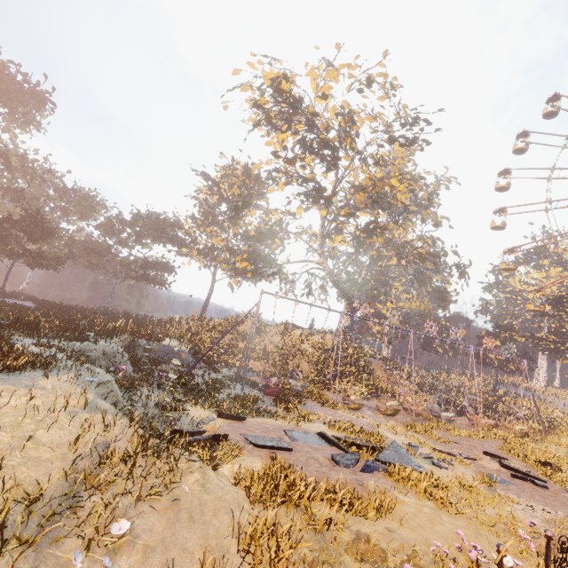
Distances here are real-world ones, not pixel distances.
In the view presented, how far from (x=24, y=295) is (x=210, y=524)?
42.2m

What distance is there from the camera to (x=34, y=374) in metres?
8.04

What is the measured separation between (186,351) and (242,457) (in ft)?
49.6

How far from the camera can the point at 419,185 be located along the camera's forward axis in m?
38.5

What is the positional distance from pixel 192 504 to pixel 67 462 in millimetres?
2332

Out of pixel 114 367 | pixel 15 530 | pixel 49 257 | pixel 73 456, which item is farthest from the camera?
pixel 49 257

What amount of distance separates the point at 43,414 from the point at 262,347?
22.6m

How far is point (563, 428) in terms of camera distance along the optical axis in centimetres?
2516

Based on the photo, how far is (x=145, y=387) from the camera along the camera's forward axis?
1291 centimetres

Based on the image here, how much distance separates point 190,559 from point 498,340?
184ft

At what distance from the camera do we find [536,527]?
7430mm

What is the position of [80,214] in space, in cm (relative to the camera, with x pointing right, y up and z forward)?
(-3537, 1210, 4931)

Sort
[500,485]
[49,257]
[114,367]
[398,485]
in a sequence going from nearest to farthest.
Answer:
[398,485], [500,485], [114,367], [49,257]

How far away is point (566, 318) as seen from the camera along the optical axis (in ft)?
131

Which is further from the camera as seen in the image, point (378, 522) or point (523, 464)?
point (523, 464)

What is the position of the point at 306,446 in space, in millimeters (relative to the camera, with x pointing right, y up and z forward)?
(818, -5887, 10266)

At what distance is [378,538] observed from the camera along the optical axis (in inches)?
218

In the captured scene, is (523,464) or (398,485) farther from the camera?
(523,464)

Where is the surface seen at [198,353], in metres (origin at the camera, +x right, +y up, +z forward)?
(-6.54, -5.32, 21.67)

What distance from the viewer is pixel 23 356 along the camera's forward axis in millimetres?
8391

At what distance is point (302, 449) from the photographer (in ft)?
32.6

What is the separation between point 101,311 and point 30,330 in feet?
75.6
